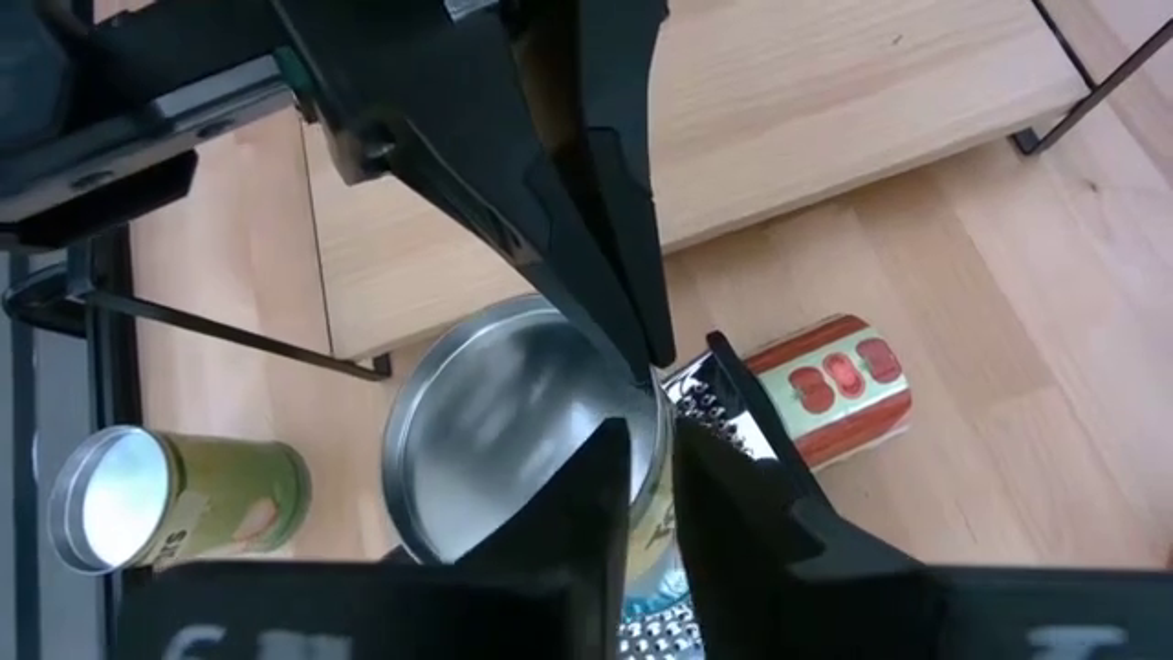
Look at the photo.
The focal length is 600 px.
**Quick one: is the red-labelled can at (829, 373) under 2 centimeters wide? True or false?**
False

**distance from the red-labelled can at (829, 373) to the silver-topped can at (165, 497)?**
30.2 centimeters

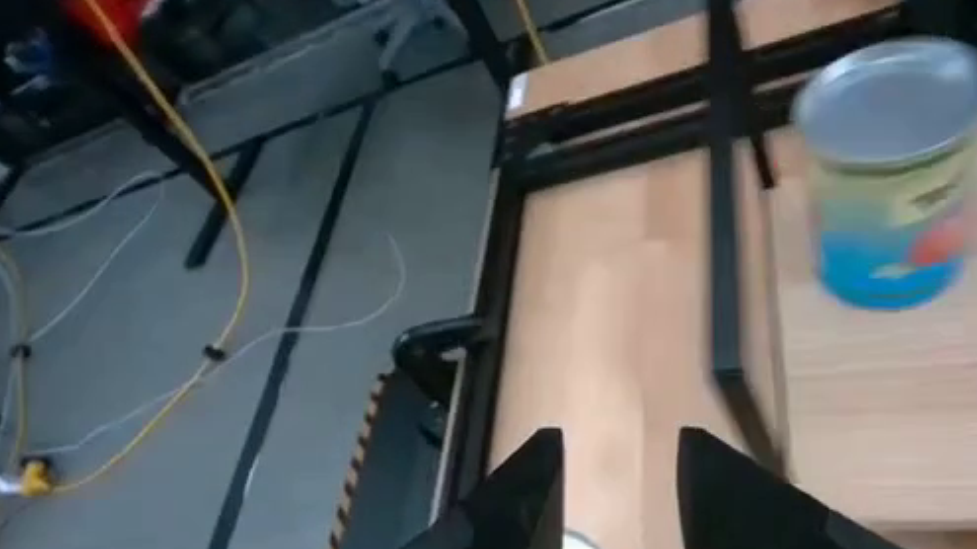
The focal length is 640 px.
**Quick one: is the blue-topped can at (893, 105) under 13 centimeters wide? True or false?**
True

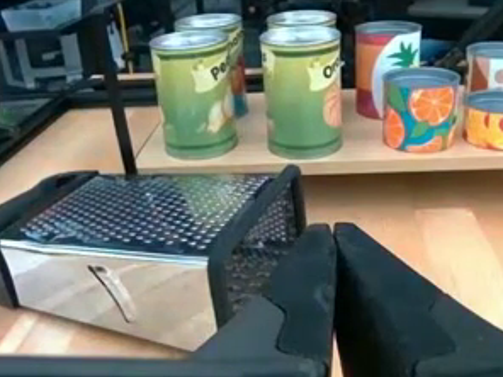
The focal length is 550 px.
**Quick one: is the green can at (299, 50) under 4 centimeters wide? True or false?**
False

